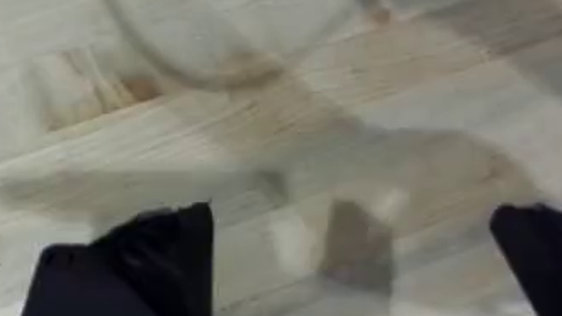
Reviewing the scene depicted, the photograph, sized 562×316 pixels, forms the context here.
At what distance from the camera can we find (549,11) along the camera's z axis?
1.516 ft

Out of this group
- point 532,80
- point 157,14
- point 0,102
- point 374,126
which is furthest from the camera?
point 532,80

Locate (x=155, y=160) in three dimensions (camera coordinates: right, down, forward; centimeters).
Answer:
(-7.9, 0.2, 38.2)

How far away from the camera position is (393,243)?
0.42 metres

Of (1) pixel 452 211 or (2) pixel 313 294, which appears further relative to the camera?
(1) pixel 452 211

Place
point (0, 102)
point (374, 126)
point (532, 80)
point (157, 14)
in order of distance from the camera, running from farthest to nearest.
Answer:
point (532, 80)
point (374, 126)
point (157, 14)
point (0, 102)

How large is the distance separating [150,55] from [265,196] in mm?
116

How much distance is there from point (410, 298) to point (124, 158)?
20.7 cm

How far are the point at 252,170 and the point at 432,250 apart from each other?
0.13 metres

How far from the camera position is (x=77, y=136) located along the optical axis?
37.1cm

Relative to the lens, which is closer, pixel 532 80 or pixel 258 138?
pixel 258 138

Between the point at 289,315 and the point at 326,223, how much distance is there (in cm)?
6.3

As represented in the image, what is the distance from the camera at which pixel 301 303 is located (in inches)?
15.61

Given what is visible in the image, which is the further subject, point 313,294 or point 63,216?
point 313,294

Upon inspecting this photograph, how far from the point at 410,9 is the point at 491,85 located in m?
0.08

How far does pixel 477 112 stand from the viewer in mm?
441

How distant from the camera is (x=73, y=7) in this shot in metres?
0.38

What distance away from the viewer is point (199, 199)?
38.6 centimetres

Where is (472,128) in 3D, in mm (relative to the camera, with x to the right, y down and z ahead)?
(129, -20, 439)

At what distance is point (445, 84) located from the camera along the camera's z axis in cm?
43.7

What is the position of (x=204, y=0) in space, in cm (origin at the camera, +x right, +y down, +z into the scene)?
(-5.0, -10.2, 40.0)

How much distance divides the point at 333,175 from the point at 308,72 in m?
0.07

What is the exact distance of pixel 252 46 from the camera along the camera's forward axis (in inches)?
15.95
